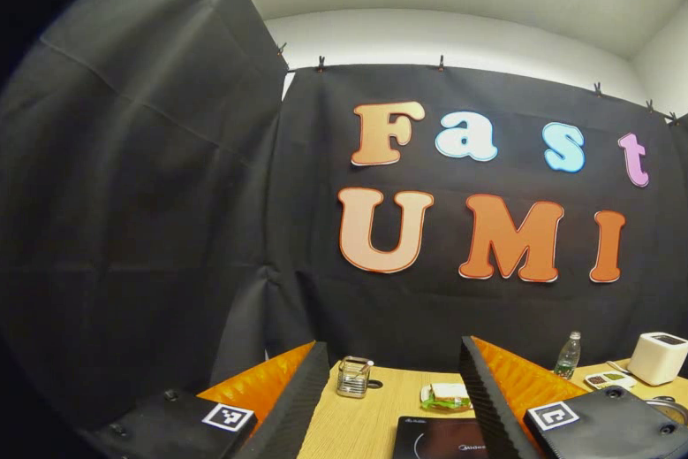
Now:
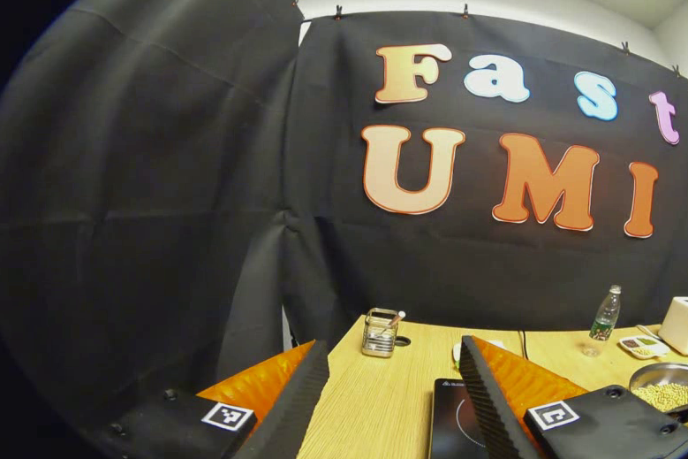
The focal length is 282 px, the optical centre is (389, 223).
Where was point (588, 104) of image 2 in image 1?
[555, 157]
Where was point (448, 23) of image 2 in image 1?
[423, 77]
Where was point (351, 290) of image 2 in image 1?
[329, 338]
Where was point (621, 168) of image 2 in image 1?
[586, 218]
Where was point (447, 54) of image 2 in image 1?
[420, 112]
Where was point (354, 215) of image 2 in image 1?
[332, 271]
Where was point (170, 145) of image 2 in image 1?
[163, 206]
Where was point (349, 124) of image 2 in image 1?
[327, 183]
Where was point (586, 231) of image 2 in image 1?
[551, 281]
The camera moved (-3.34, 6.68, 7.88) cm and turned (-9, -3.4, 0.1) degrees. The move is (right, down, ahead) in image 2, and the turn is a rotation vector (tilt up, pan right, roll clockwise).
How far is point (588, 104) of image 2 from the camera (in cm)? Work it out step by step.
Match in image 1: (555, 157)
Lens distortion: too large to triangulate
Depth ≈ 74.5 cm
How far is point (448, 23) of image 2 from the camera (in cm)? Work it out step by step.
Match in image 1: (423, 77)
Lens distortion: too large to triangulate
Depth ≈ 86.1 cm
